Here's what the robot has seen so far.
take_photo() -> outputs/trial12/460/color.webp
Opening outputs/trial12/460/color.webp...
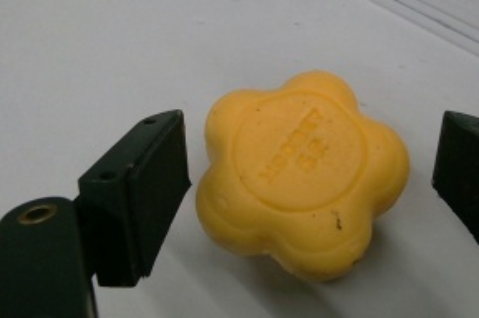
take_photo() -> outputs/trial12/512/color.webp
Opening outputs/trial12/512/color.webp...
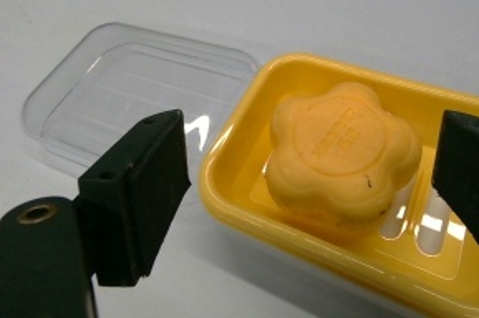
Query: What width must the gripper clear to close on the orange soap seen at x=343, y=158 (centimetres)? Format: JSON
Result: {"result_cm": 6.0}
